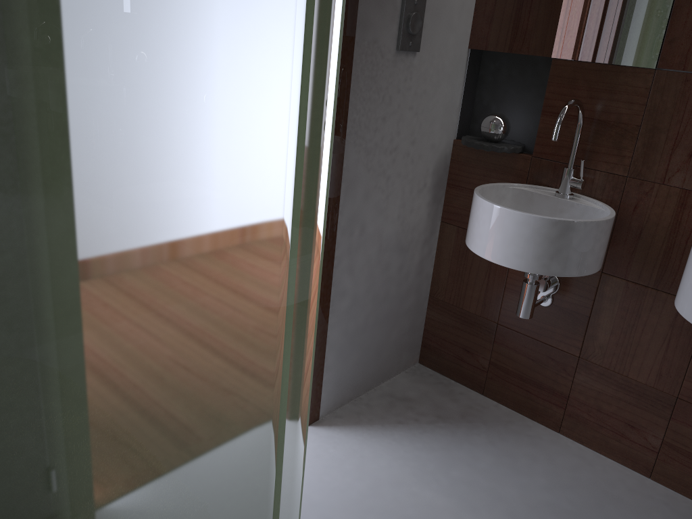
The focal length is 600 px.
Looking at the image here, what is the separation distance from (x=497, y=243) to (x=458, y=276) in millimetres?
614

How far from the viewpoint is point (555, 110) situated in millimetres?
1945

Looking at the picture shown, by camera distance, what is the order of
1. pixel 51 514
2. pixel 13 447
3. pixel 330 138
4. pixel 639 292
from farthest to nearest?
pixel 639 292
pixel 330 138
pixel 51 514
pixel 13 447

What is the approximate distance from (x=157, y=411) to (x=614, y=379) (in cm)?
181

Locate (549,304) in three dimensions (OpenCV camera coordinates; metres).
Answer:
(0.71, 0.16, 2.09)

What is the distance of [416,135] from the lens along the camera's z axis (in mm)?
2035

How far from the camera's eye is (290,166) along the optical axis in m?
0.59

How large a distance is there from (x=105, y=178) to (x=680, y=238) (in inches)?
69.7

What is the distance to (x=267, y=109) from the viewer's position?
1.81ft

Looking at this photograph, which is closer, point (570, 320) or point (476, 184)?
point (570, 320)

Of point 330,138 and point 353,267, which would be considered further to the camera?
point 353,267

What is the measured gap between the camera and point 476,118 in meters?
2.27

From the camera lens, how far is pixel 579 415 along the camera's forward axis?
2110mm

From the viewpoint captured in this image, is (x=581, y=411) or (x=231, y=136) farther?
(x=581, y=411)

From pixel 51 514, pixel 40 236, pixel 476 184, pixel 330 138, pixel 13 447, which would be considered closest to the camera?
pixel 40 236

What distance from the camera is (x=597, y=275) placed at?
1.96m

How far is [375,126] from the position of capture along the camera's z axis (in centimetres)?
186

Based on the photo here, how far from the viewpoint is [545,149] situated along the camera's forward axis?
78.6 inches

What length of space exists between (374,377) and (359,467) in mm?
462

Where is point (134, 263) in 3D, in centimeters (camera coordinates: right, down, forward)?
(-17, 0, 50)

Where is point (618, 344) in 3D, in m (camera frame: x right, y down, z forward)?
(0.89, 0.28, 1.96)

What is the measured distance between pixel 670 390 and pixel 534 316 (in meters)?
0.48

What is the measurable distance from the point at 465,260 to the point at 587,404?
0.66 metres
